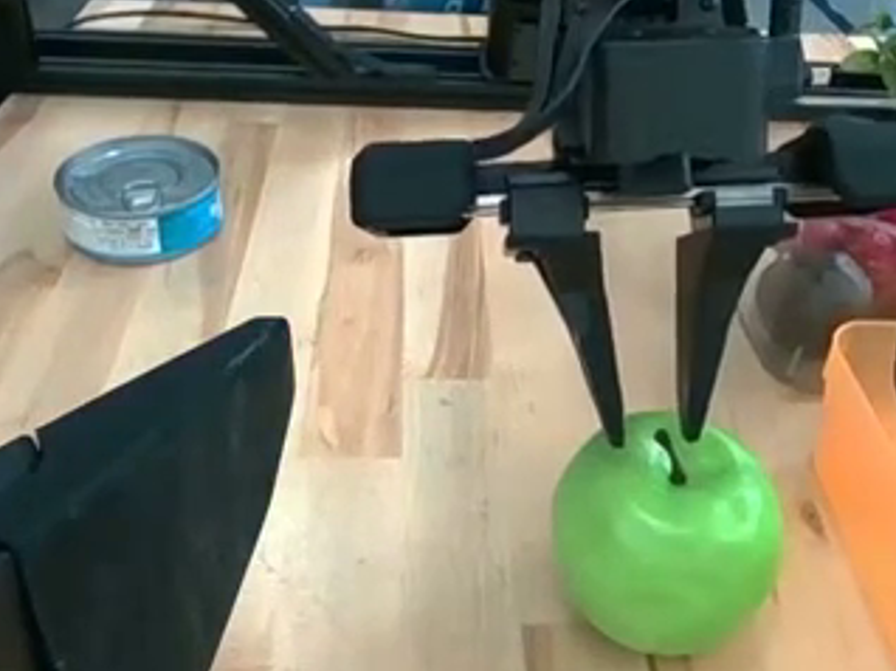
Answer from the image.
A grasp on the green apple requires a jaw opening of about 76 millimeters.
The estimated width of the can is 78 millimeters.
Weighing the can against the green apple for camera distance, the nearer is the green apple.
